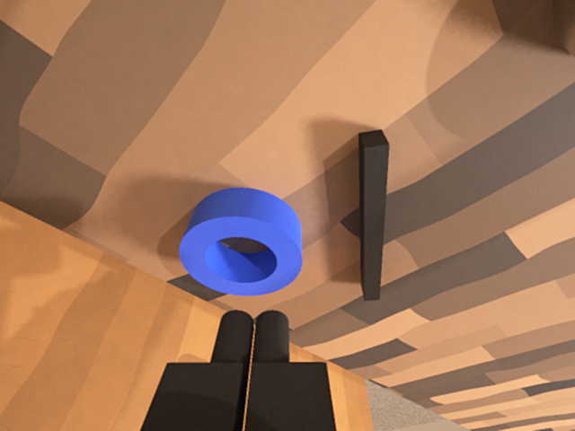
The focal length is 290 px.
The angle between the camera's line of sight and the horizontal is 48 degrees.
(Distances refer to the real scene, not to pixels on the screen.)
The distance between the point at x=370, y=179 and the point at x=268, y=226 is 0.043 metres.
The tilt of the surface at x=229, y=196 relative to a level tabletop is 90 degrees.
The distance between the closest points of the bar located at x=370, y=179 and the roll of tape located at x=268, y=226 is 0.028 metres.
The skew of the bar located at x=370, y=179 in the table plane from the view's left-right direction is 80 degrees.
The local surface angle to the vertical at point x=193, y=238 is 90 degrees.
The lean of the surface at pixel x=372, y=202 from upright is 90 degrees.
